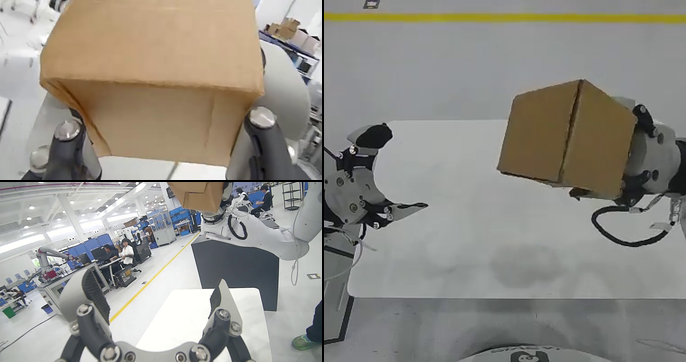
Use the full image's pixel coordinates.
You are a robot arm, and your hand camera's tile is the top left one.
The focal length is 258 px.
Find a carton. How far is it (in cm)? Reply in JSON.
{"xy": [153, 41], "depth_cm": 9.3}
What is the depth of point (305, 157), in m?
4.252
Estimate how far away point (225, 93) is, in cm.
8.5
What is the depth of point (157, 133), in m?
0.110
